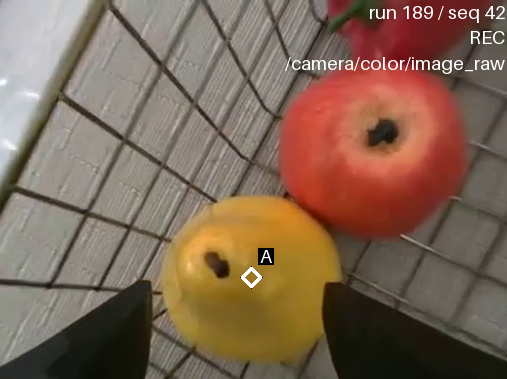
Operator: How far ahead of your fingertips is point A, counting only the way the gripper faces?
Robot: 0.9 in
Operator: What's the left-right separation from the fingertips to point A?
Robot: right 0.2 in
